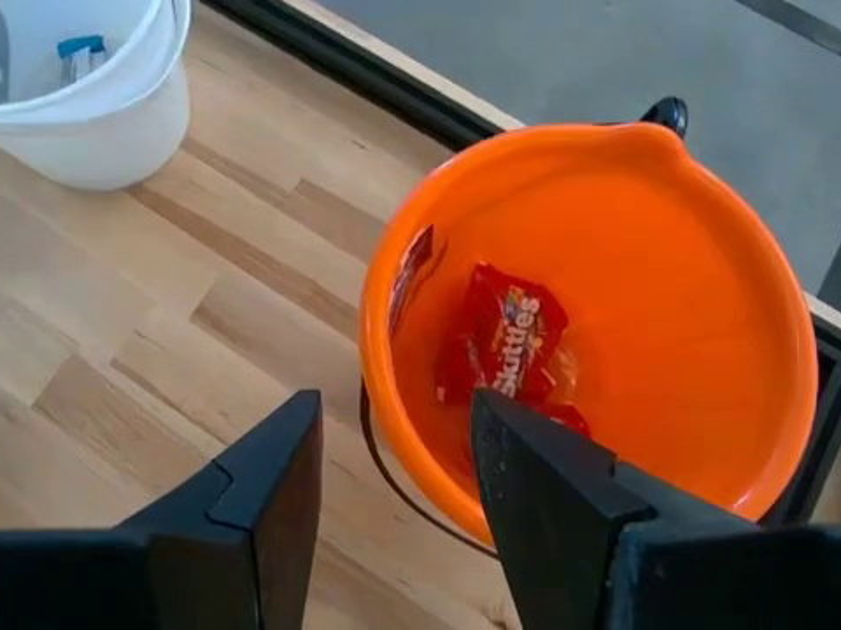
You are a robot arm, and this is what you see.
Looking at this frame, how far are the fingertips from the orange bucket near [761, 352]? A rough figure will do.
188 mm

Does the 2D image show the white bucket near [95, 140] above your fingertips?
yes

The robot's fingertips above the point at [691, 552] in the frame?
yes

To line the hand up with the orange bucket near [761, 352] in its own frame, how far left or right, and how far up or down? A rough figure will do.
150 mm to the right / 36 mm down

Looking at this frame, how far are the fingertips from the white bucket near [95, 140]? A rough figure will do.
244 mm

